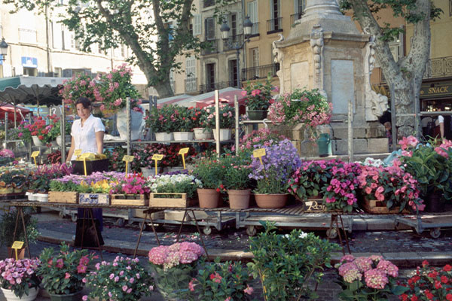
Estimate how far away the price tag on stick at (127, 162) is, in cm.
665.6
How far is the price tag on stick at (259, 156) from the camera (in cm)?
541.4
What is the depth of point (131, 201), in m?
5.73
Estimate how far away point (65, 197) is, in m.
6.04
